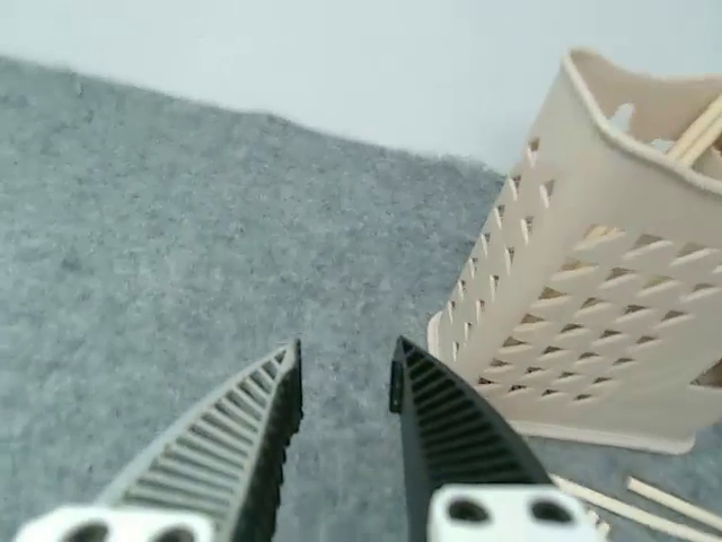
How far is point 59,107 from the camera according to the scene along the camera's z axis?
0.380 m

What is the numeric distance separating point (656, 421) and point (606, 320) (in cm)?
7.7

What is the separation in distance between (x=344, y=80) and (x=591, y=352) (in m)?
0.298

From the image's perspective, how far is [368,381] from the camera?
25.7 cm

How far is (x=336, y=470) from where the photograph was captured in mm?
224

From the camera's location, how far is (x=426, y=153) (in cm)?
44.2

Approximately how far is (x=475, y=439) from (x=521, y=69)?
362mm

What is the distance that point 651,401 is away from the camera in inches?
9.57

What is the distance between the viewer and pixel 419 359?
0.125 m

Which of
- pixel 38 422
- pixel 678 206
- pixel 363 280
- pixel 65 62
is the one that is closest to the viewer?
pixel 678 206

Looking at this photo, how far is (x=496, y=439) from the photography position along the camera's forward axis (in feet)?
0.303

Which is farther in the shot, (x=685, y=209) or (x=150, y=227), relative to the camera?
(x=150, y=227)

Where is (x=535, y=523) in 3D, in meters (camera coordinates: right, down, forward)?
(0.024, 0.034, 0.071)

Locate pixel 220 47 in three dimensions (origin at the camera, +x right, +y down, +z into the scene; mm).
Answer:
(-115, -187, 421)

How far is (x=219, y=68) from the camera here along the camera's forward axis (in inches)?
16.98

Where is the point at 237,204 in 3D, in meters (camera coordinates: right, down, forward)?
(-0.080, -0.046, 0.332)

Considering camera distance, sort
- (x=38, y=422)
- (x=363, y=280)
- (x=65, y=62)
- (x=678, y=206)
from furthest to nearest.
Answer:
(x=65, y=62) → (x=363, y=280) → (x=38, y=422) → (x=678, y=206)

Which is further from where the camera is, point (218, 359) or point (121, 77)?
point (121, 77)

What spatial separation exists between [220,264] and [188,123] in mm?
147

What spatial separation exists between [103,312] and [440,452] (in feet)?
0.739

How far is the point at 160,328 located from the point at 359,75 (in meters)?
0.264

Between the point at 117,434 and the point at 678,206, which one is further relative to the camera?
the point at 117,434

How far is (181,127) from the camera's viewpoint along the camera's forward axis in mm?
379
